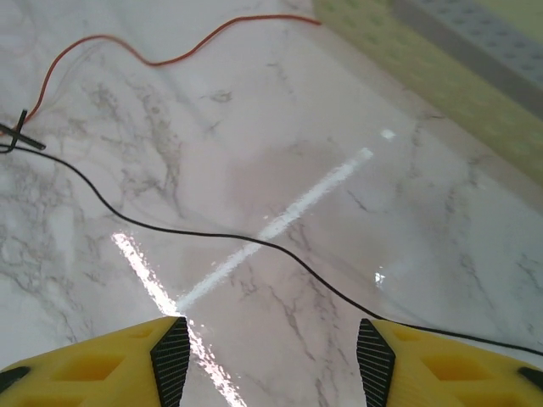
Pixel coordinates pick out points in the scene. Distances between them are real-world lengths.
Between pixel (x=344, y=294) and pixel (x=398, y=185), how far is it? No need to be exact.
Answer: Roughly 7 cm.
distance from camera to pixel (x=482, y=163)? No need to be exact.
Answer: Roughly 18 cm.
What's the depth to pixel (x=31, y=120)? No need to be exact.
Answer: Roughly 23 cm.
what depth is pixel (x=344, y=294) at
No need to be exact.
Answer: Roughly 18 cm.
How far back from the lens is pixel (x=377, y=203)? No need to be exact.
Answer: Roughly 19 cm.
